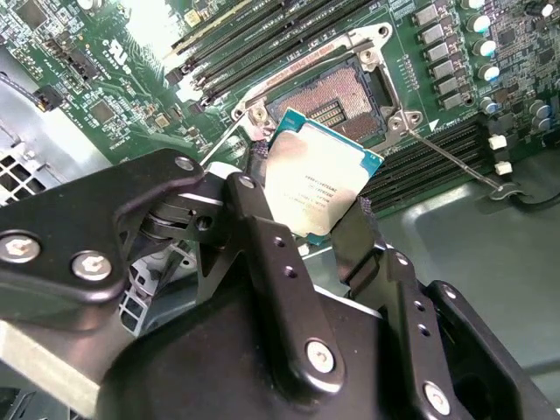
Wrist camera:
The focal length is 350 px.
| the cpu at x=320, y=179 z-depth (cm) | 14.9 |
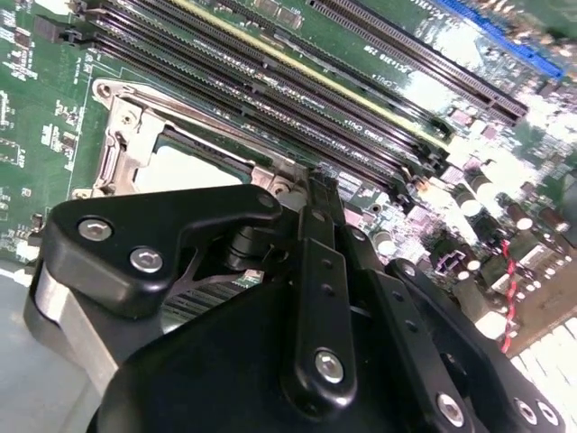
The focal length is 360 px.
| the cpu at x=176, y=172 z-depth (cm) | 15.2 |
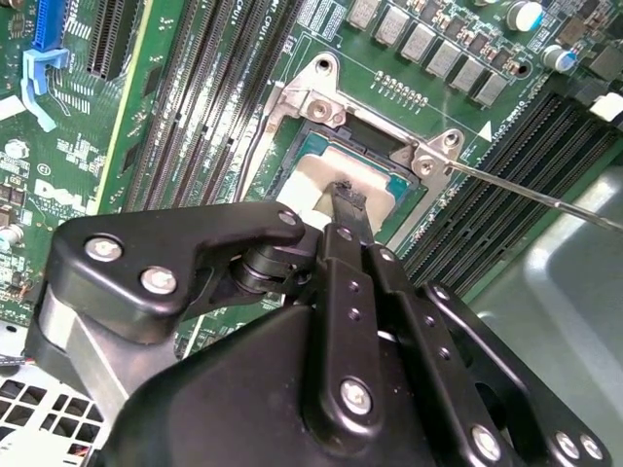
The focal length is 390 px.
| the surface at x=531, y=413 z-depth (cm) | 9.0 |
